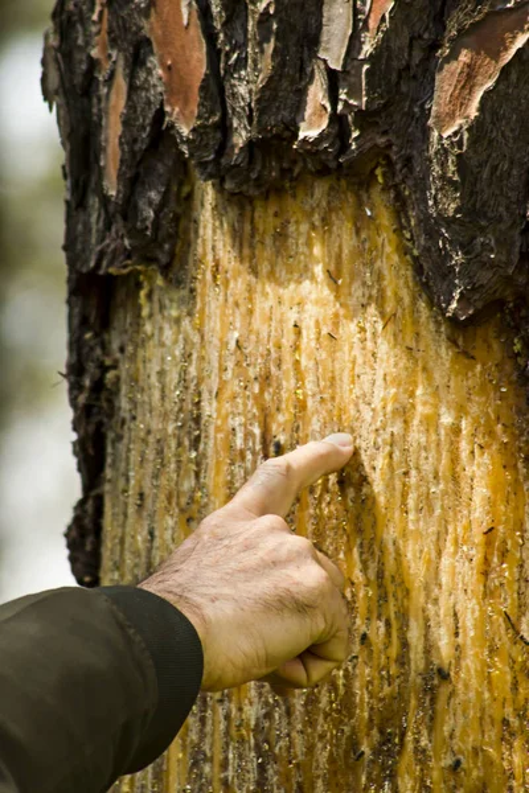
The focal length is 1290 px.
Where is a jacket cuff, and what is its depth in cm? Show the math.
Pixel: (165, 661)
Opposite edges: (152, 592), (171, 742)
Size in the image = sqrt((171 - 152)**2 + (742 - 592)**2) = 151 px
Actual size ~ 8.3 cm
Distance from the camera = focal length * actual size / size in the image = 1290 * 8.3 / 151 = 70.9 cm
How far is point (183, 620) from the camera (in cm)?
72.0
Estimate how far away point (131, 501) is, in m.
0.986
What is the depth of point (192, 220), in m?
0.942
